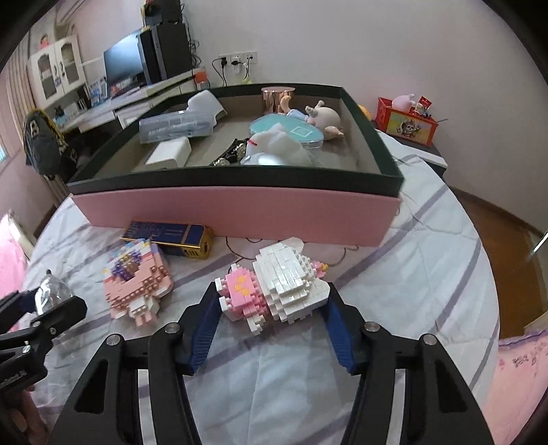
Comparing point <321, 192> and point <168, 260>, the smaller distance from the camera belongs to point <321, 192>.
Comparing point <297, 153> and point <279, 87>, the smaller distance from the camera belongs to point <297, 153>.
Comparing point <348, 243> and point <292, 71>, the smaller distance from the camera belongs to point <348, 243>.
